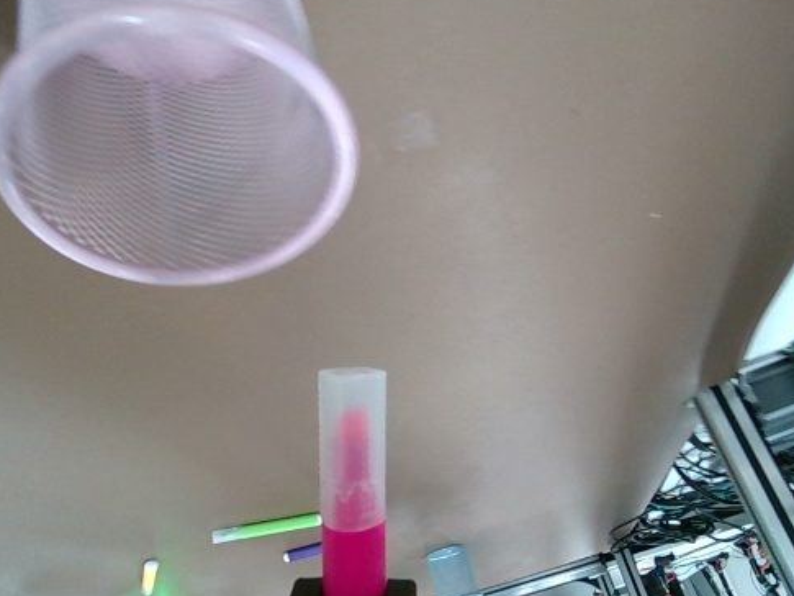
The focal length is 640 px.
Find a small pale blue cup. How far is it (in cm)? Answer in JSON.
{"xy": [449, 573], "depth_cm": 132.4}
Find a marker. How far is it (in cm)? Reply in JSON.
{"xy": [354, 516], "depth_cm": 14.4}
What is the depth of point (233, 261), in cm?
20.2
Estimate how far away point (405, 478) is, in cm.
76.3
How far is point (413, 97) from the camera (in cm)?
28.1
